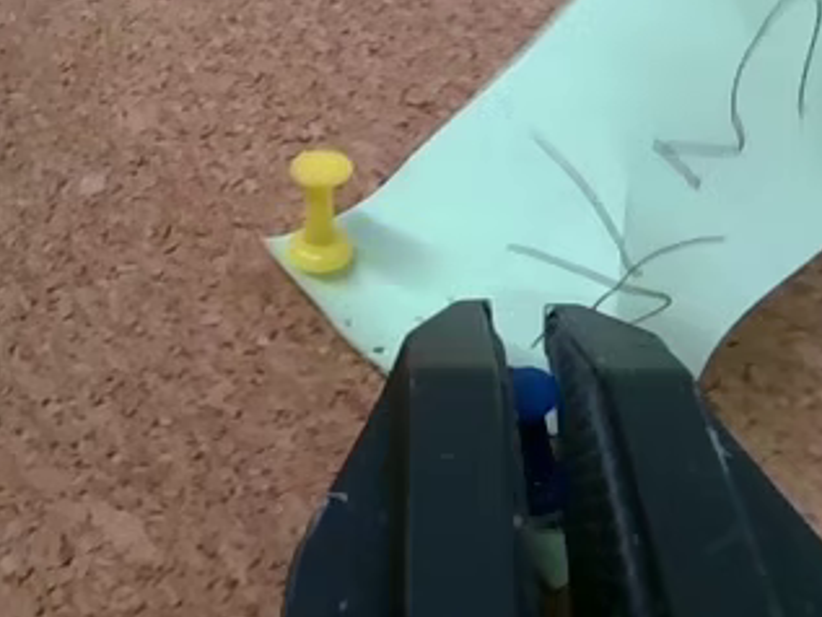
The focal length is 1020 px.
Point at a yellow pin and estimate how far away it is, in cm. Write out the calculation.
Position in the image: (320, 208)
Edges: (321, 151), (321, 276)
Apparent span = 276 − 151 = 125 px
True span ≈ 1.4 cm
Depth = focal length × true span / apparent span = 1020 × 1.4 / 125 = 11.4 cm
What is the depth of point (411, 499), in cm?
6.7
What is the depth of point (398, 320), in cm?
11.2
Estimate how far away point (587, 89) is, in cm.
12.4
